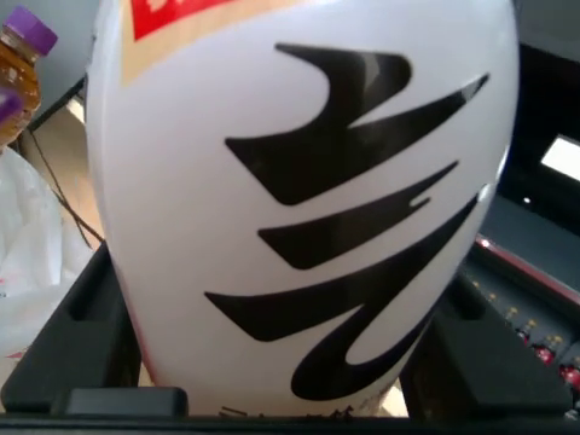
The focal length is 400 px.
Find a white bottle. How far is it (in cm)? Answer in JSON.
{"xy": [300, 120], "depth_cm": 4.9}
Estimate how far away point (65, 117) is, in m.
0.644
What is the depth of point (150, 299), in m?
0.068
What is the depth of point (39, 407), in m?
0.064
